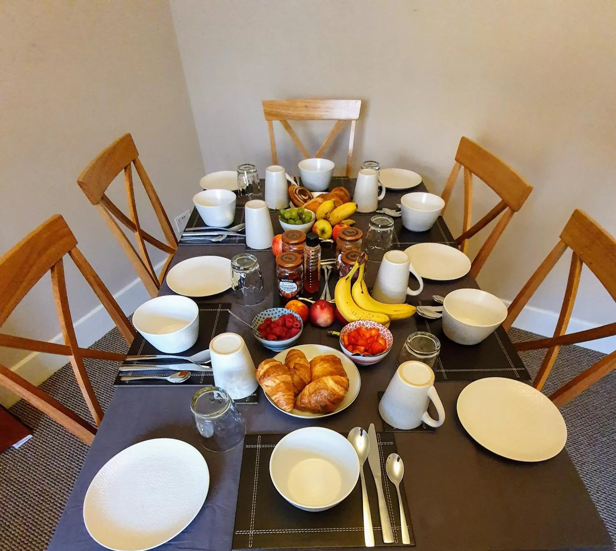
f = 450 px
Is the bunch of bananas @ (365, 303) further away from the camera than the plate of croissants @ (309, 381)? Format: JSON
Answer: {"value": true}
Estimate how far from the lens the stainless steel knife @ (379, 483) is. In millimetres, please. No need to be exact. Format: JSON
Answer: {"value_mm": 729}
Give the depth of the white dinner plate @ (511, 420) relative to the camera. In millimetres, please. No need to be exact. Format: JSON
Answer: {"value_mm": 818}
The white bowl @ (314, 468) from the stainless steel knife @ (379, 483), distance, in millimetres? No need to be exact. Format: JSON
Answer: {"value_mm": 107}
